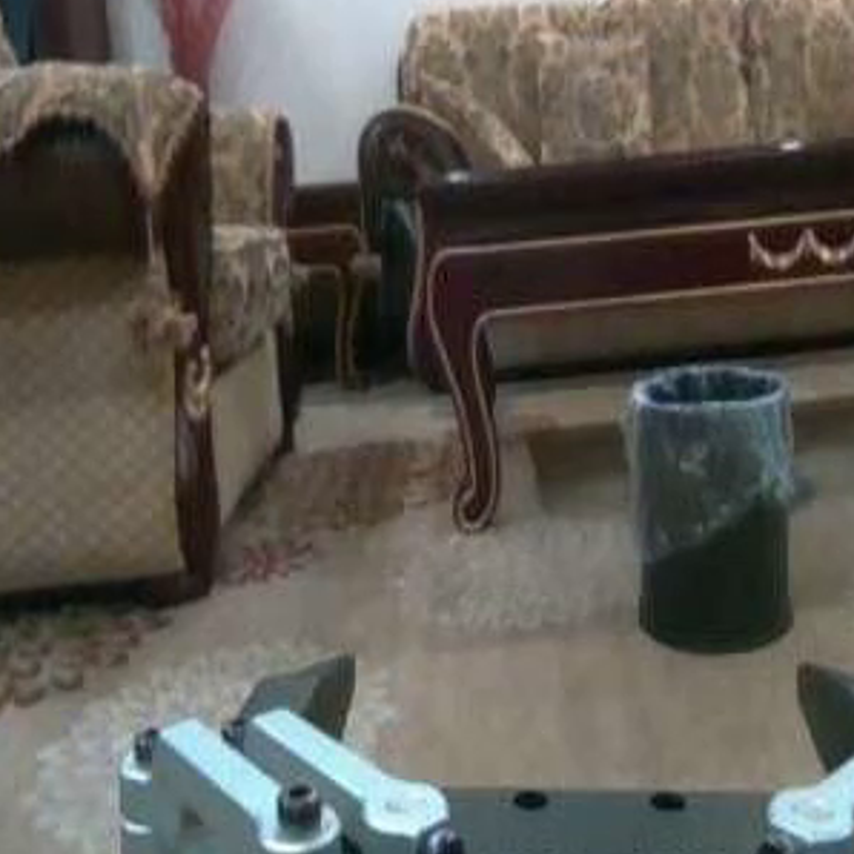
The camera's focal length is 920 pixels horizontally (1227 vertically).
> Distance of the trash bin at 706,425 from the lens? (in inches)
Around 47.9 inches.
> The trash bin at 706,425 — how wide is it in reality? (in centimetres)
I'd say 20.5 centimetres.
